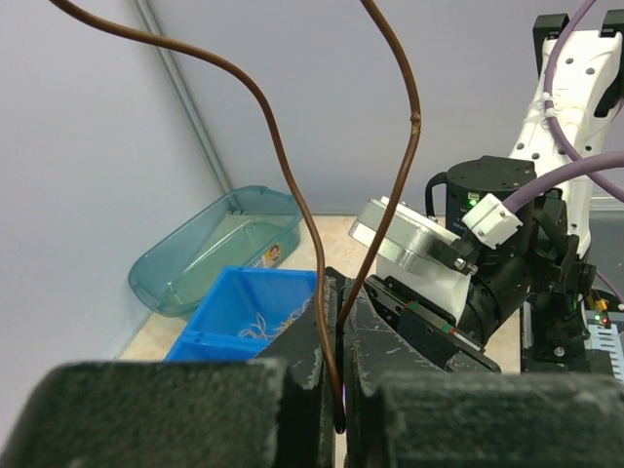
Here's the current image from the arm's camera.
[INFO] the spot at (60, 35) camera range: 736 mm
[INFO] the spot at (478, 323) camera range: 274 mm
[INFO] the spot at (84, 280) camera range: 794 mm
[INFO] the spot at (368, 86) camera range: 828 mm
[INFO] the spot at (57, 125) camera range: 738 mm
